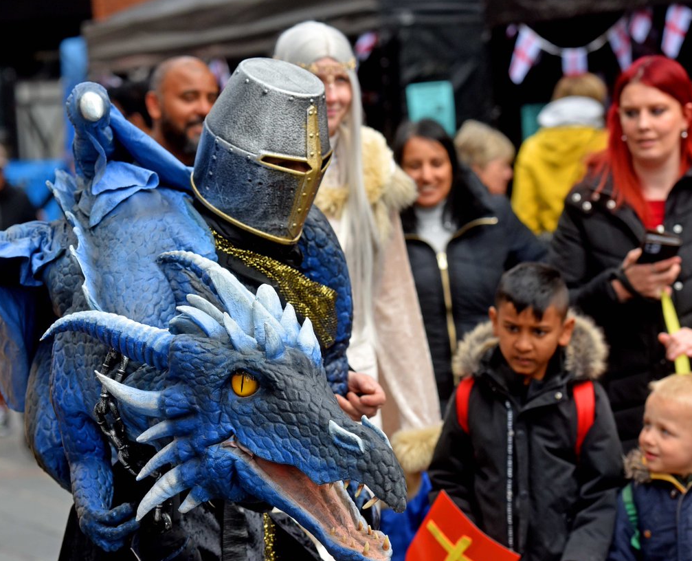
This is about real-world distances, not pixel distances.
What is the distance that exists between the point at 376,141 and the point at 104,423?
211 centimetres

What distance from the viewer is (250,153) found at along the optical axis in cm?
252

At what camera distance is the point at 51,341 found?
2667 mm

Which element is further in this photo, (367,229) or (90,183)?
(367,229)

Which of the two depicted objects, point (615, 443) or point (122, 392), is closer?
point (122, 392)

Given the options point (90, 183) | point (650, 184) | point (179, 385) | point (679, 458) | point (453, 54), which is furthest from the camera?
point (453, 54)

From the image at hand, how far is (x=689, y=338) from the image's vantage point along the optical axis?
12.5 ft

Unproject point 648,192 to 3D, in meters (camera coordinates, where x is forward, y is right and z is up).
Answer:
(4.21, 1.00, 0.29)

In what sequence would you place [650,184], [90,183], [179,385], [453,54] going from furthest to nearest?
[453,54] > [650,184] > [90,183] > [179,385]

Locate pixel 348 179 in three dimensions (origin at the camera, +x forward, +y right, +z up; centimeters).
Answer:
(401, 1, 32)

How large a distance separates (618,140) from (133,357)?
252 centimetres

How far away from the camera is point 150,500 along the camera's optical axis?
2.14m

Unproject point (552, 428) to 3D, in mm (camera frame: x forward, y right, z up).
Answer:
(3658, 594, -426)

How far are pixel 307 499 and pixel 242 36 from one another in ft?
21.3

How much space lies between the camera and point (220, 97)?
2.61 meters

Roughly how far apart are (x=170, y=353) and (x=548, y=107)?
5.54 m

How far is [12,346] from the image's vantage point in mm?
2755

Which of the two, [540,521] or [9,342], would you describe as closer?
[9,342]

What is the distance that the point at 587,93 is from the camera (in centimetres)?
721

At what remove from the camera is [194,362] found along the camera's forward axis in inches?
83.5

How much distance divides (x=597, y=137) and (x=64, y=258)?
4994 mm

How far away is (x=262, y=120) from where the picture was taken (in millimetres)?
2541

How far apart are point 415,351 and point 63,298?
6.09 feet
